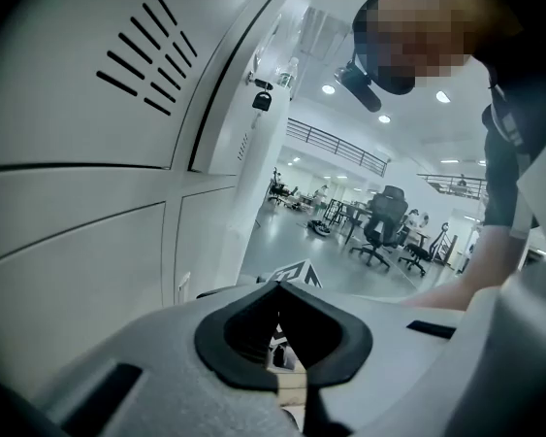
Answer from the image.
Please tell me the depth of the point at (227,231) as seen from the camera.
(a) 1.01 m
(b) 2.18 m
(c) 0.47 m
c
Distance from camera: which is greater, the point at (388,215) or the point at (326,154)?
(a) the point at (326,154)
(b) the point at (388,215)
a
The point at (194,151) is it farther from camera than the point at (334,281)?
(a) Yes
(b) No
b
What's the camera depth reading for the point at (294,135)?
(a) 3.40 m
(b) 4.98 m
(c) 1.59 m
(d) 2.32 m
b
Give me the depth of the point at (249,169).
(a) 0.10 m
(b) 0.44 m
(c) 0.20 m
b
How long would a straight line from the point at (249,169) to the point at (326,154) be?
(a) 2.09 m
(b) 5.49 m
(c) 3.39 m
b
